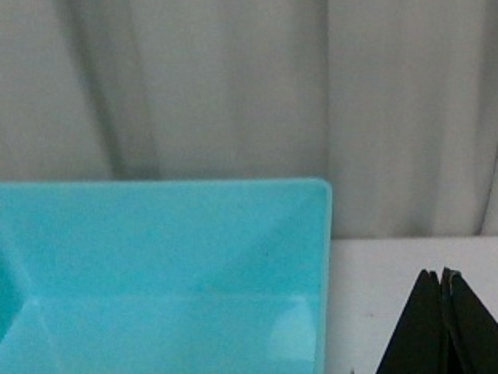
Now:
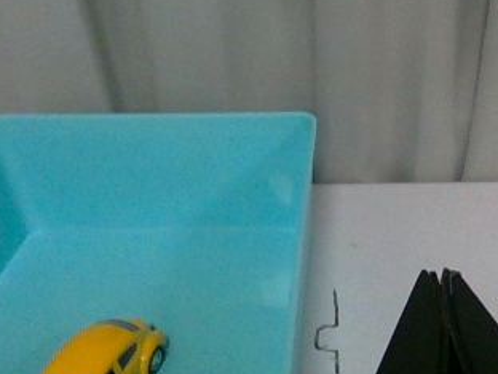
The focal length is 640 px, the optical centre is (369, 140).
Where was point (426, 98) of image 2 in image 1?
[448, 154]
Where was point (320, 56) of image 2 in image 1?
[334, 115]
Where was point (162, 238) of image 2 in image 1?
[167, 308]
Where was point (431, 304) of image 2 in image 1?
on the gripper
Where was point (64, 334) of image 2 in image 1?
out of view
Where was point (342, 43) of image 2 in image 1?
[358, 102]
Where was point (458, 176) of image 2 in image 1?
[479, 230]
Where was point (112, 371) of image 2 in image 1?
out of view
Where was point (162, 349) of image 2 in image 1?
out of view
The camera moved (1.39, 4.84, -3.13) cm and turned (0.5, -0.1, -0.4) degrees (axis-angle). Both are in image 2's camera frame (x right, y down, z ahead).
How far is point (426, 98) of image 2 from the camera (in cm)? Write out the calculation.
Same point in image 1: (448, 154)
Lens distortion: small
Without the rotation = (448, 154) rotated by (-0.5, 0.1, 0.4) degrees = (449, 160)
Shift in y = 160 - 98 = 62 px
Pixels from centre = 160 - 140 = 20 px
Depth = (focal length * move down - pixels from centre * move ahead) / shift = (640 * 4.84 - 20 * (-3.13)) / 62 = (3097.6 - (-62.6)) / 62 = 3160.2 / 62 = 51.0 cm
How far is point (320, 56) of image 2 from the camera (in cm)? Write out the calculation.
Same point in image 1: (334, 115)
Lens distortion: small
Without the rotation = (334, 115) rotated by (-0.5, 0.1, 0.4) degrees = (335, 120)
Shift in y = 120 - 56 = 64 px
Pixels from centre = 120 - 140 = -20 px
Depth = (focal length * move down - pixels from centre * move ahead) / shift = (640 * 4.84 - (-20) * (-3.13)) / 64 = (3097.6 - 62.6) / 64 = 3035 / 64 = 47.4 cm
